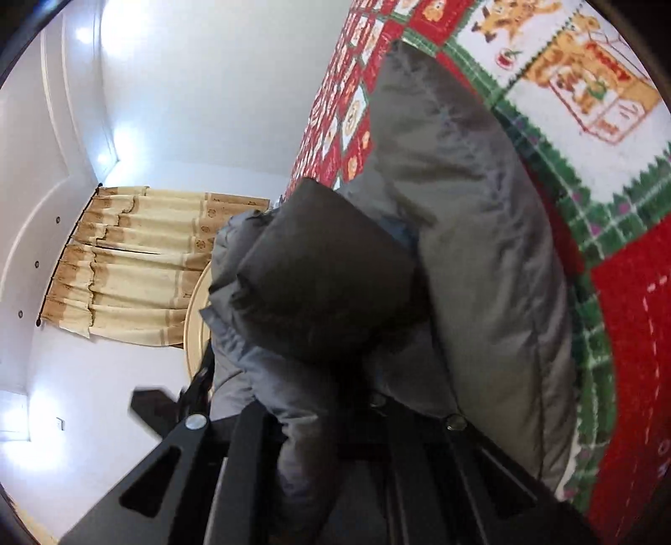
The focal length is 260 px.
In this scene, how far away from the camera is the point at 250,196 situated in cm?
213.2

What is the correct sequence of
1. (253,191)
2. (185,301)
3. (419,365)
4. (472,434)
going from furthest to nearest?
(253,191), (185,301), (419,365), (472,434)

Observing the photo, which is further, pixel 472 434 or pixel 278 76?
pixel 278 76

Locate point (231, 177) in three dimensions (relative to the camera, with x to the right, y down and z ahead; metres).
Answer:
(-0.957, -1.058, 2.213)

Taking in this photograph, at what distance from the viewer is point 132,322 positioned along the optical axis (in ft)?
4.700

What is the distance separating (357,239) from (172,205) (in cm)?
230.8

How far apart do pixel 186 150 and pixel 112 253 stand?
1246mm

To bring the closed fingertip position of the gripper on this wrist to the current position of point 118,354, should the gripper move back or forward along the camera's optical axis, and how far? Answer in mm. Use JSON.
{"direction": "forward", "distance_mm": 1142}

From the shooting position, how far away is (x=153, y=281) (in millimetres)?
1577

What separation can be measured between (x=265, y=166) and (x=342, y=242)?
2.591 meters

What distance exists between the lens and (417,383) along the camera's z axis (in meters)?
0.085

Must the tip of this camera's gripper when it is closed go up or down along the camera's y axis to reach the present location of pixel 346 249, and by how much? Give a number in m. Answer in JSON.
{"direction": "up", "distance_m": 0.048}

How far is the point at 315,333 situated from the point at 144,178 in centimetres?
281.9

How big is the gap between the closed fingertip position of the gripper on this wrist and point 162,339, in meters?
1.764

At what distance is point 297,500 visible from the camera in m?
0.054

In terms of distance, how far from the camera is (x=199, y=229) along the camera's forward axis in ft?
6.058

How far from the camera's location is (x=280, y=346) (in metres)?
0.084

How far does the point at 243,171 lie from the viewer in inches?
90.24

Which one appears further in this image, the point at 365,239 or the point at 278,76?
the point at 278,76

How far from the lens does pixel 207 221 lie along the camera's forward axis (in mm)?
1875

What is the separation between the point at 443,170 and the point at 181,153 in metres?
2.790

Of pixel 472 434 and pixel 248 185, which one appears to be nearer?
pixel 472 434

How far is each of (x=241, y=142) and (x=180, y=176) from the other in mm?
702

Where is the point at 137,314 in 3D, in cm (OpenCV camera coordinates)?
(-136.0, 20.3, 143.5)

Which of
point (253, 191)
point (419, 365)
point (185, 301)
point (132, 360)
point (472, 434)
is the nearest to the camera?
point (472, 434)

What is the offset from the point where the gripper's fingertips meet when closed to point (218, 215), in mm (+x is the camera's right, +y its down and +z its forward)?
(-912, -611, 1788)

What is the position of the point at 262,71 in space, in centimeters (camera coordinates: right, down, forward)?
(-51.0, -163.5, 140.3)
